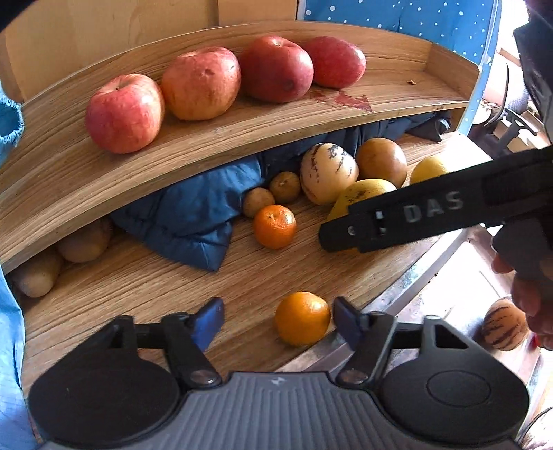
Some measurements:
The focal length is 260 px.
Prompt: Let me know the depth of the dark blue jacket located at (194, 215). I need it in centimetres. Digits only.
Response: 18.0

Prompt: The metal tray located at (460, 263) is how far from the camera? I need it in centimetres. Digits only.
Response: 20.2

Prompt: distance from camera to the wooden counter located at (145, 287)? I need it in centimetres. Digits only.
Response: 17.7

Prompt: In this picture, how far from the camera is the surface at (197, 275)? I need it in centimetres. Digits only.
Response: 18.7

